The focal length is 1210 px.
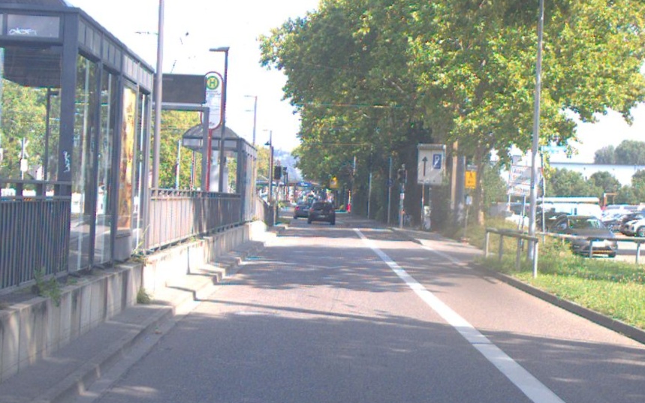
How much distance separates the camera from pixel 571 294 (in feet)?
59.5

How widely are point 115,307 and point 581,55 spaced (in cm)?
3768

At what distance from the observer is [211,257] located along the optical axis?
25.7 metres

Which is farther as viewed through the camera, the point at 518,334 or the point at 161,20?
the point at 161,20

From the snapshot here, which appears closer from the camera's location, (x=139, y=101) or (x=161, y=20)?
(x=139, y=101)

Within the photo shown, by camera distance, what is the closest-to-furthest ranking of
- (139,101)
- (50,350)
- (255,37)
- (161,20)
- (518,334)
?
(50,350) < (518,334) < (139,101) < (161,20) < (255,37)

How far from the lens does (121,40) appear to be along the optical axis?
558 inches

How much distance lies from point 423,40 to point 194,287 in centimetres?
3001

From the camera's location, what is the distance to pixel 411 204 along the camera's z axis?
7457 cm

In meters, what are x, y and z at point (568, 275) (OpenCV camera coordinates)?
(4.47, 1.29, 22.05)

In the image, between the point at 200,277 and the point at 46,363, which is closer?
the point at 46,363

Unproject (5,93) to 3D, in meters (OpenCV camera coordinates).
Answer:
(-3.11, -1.01, 11.91)

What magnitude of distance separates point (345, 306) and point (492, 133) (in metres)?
35.7

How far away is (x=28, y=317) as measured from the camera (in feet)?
31.1

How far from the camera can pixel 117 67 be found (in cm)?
1463

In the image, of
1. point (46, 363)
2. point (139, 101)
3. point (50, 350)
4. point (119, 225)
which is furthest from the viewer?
point (139, 101)

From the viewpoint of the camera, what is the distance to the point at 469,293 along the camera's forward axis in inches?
757

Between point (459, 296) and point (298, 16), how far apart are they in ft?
168

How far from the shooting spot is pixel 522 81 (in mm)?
49848

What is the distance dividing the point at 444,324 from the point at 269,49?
5230 cm

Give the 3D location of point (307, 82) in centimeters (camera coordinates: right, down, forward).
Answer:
(-78, -603, 6418)

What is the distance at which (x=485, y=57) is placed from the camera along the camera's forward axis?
49894 mm

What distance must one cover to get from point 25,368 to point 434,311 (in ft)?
25.0
